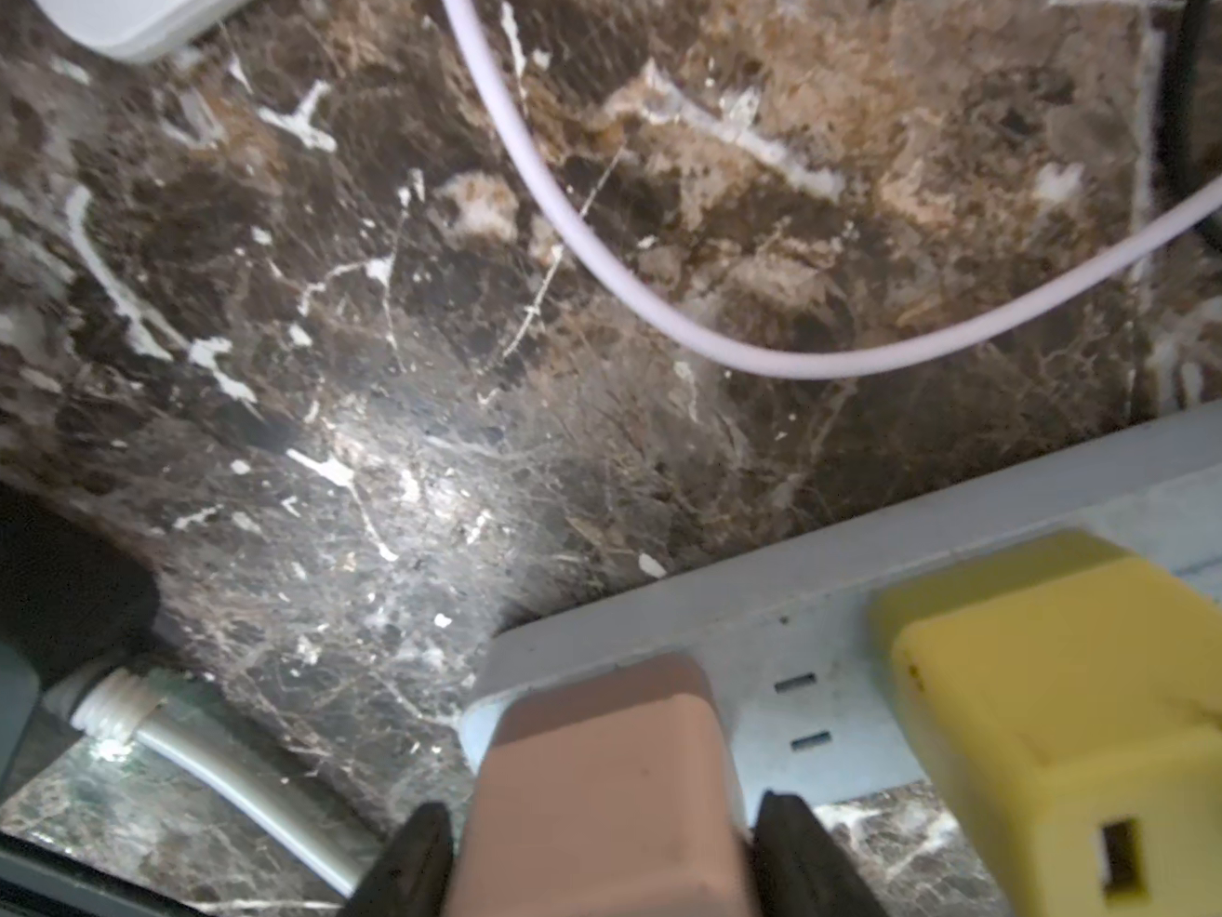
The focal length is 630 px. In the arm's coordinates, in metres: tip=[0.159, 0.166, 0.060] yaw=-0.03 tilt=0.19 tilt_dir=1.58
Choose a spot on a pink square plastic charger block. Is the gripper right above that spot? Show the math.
Pink square plastic charger block: pixel (587, 761)
Going straight down, the gripper lands at: (611, 832)
Error right in the image ≈ -0.004 m
Error up in the image ≈ 0.010 m
Image right, in the arm's axes = (cos(yaw), sin(yaw)) = (cos(-0.03), sin(-0.03)) = (1.000, -0.030)
Image up, in the arm's axes = (-sin(yaw), cos(yaw)) = (0.030, 1.000)
Move = error right * image right + error up * image up = -0.004 * (1.000, -0.030) + 0.010 * (0.030, 1.000) = (-0.004, 0.010) m
New position = tip + move = (0.159, 0.166) + (-0.004, 0.010) = (0.155, 0.176) m
Length of the move = sqrt((-0.004)^2 + 0.010^2) = 0.011 m
Lined up (within 0.02 m)? 0.011 < 0.02, so yes
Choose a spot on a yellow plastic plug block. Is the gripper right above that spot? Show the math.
Yellow plastic plug block: pixel (1120, 742)
Going straight down, the gripper lands at: (611, 832)
Error right in the image ≈ 0.057 m
Error up in the image ≈ 0.029 m
Image right, in the arm's axes = (cos(yaw), sin(yaw)) = (cos(-0.03), sin(-0.03)) = (1.000, -0.030)
Image up, in the arm's axes = (-sin(yaw), cos(yaw)) = (0.030, 1.000)
Move = error right * image right + error up * image up = 0.057 * (1.000, -0.030) + 0.029 * (0.030, 1.000) = (0.058, 0.027) m
New position = tip + move = (0.159, 0.166) + (0.058, 0.027) = (0.217, 0.193) m
Length of the move = sqrt(0.058^2 + 0.027^2) = 0.064 m
Lined up (within 0.02 m)? 0.064 >= 0.02, so no
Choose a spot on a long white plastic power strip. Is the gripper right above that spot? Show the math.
Long white plastic power strip: pixel (811, 637)
Going straight down, the gripper lands at: (611, 832)
Error right in the image ≈ 0.035 m
Error up in the image ≈ 0.018 m
Image right, in the arm's axes = (cos(yaw), sin(yaw)) = (cos(-0.03), sin(-0.03)) = (1.000, -0.030)
Image up, in the arm's axes = (-sin(yaw), cos(yaw)) = (0.030, 1.000)
Move = error right * image right + error up * image up = 0.035 * (1.000, -0.030) + 0.018 * (0.030, 1.000) = (0.036, 0.017) m
New position = tip + move = (0.159, 0.166) + (0.036, 0.017) = (0.195, 0.183) m
Length of the move = sqrt(0.036^2 + 0.017^2) = 0.040 m
Lined up (within 0.02 m)? 0.040 >= 0.02, so no
